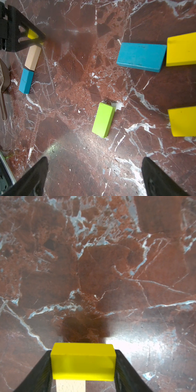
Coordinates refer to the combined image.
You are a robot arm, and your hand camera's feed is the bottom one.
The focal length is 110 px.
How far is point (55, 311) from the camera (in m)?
0.108
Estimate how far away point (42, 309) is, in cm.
10.8
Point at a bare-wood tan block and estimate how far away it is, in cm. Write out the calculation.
Position in the image: (71, 385)
Edge pixels: (55, 385), (85, 385)
Apparent size = 85 - 55 = 30 px
Real size ~ 2.9 cm
Distance = focal length * real size / apparent size = 110 * 2.9 / 30 = 10.6 cm
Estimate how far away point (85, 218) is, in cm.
9.0
